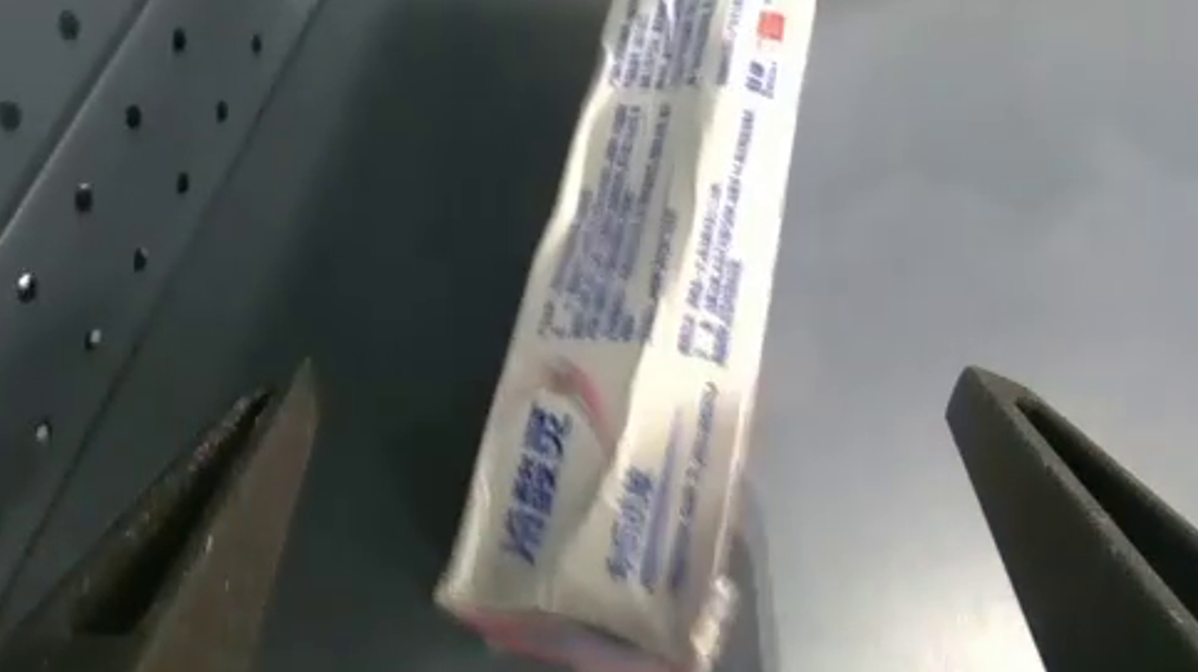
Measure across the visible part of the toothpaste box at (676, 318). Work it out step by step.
Actual size ≈ 3.8 cm
Edge pixels: (528, 276), (762, 343)
Size in pixels = √((762 − 528)² + (343 − 276)²) = 243 px
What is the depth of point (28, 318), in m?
0.168
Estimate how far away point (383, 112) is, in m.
0.218
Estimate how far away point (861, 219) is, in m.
0.196
